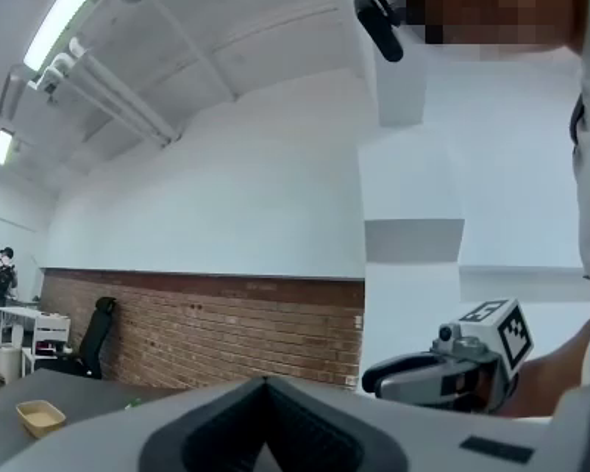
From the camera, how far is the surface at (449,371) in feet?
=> 0.6
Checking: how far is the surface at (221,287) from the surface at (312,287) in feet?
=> 2.0
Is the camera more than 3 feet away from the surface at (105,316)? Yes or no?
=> yes
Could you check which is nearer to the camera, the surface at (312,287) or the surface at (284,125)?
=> surface at (312,287)
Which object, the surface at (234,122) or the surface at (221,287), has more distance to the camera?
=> surface at (234,122)
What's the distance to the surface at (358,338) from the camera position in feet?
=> 3.5
